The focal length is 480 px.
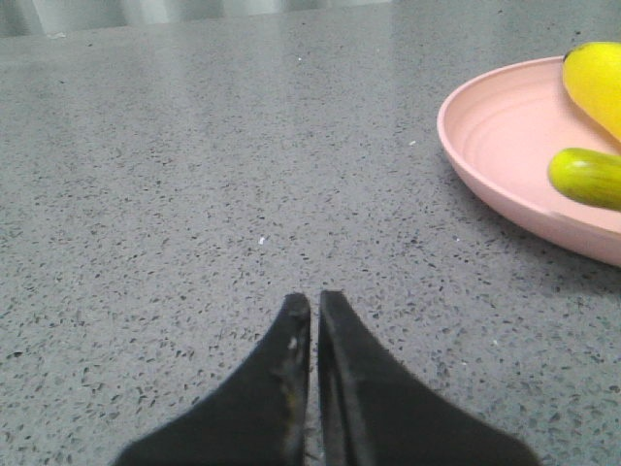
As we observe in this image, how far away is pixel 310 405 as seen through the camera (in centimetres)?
15.0

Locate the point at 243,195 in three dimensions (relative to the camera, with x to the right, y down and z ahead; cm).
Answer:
(-3.6, -1.0, 25.5)

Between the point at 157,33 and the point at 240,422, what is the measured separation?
23.56 inches

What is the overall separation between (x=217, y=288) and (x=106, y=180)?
128 mm

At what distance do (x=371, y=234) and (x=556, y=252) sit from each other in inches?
3.01

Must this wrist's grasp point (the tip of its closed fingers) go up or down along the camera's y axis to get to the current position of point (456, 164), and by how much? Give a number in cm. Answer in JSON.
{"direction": "up", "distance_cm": 5.5}

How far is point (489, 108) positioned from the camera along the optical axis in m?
0.282

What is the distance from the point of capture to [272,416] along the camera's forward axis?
0.062 metres

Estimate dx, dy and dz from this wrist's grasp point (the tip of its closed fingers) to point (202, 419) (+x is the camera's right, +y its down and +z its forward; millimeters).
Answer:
(-13, -7, -56)

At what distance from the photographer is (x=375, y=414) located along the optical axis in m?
0.063

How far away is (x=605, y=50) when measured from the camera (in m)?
0.265

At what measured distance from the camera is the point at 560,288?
182mm

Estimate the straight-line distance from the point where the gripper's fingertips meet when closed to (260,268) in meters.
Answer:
0.092

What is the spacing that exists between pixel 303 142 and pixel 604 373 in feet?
0.673

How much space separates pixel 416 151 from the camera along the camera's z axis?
0.919ft

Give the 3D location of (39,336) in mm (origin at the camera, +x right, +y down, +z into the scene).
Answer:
(-102, 46, 182)

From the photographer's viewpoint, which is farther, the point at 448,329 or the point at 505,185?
the point at 505,185

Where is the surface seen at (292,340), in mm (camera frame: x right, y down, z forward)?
(-3, 23, 87)

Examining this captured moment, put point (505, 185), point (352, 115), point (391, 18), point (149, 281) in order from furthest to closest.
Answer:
1. point (391, 18)
2. point (352, 115)
3. point (505, 185)
4. point (149, 281)

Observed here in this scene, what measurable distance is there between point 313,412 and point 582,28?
0.469 meters

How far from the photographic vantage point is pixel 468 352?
16.1 centimetres

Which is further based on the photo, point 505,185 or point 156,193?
point 156,193

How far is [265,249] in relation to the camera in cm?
21.5

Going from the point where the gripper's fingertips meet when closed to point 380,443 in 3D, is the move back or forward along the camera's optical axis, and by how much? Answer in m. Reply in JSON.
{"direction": "back", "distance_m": 0.062}

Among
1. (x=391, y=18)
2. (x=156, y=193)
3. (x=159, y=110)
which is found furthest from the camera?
(x=391, y=18)

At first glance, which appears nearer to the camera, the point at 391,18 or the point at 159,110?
the point at 159,110

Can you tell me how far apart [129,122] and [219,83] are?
0.298ft
